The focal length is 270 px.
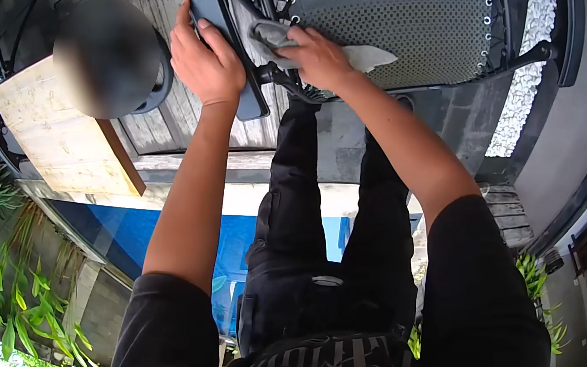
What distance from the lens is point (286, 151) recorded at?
739 millimetres

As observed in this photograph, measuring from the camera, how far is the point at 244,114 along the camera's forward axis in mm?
402

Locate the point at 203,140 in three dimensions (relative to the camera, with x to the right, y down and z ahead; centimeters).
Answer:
(-10.8, -5.1, 30.3)

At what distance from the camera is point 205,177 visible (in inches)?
11.61

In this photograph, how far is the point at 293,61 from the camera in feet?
1.39

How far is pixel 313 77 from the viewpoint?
41.6cm

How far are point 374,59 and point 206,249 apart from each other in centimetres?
46.5

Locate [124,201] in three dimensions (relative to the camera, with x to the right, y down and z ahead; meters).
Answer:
(-1.249, 0.150, 1.690)

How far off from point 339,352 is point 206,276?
16.7 centimetres

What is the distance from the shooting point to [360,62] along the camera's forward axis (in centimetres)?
49.3

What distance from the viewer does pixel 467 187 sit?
253 millimetres

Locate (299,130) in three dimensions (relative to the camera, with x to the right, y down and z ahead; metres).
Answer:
(0.020, -0.156, 0.777)

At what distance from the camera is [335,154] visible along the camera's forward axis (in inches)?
47.03

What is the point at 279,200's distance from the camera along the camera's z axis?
2.153 feet

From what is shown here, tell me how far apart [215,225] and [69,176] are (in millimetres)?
796
